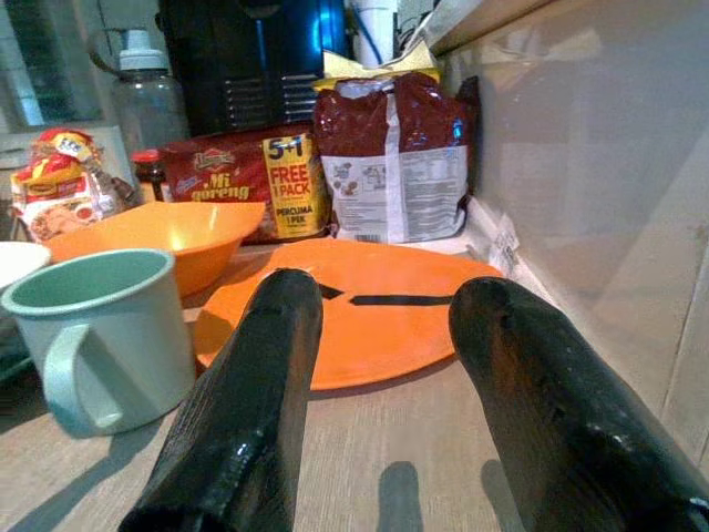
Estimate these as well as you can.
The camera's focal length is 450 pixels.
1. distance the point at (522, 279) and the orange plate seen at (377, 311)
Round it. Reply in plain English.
Just about 11 cm.
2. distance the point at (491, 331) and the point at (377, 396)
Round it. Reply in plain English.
Just about 18 cm.
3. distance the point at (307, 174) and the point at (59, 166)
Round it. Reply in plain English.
Just about 29 cm.
